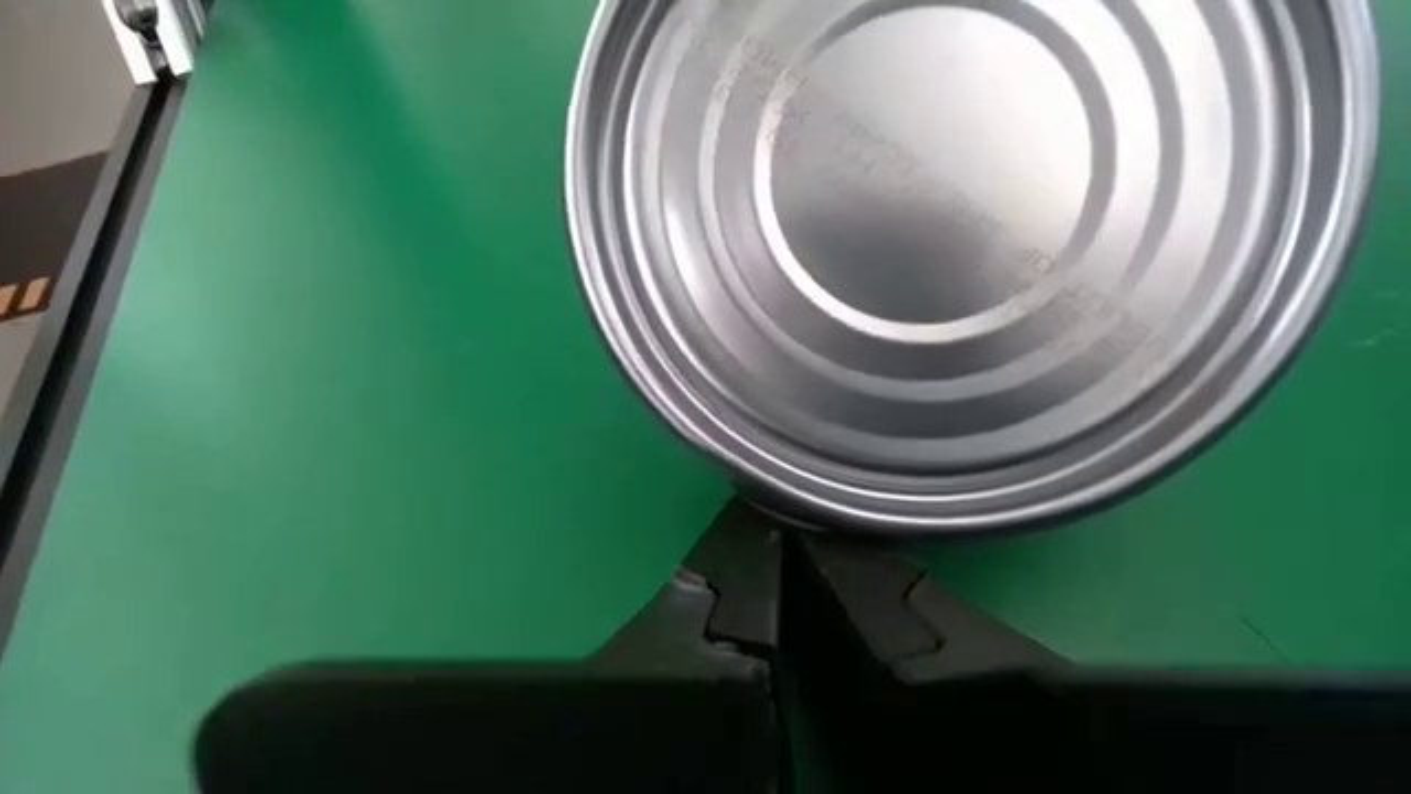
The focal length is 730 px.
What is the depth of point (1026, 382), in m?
0.09
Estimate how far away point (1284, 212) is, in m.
0.08
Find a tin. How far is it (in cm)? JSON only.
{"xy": [962, 221], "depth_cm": 9.1}
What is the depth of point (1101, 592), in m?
0.11
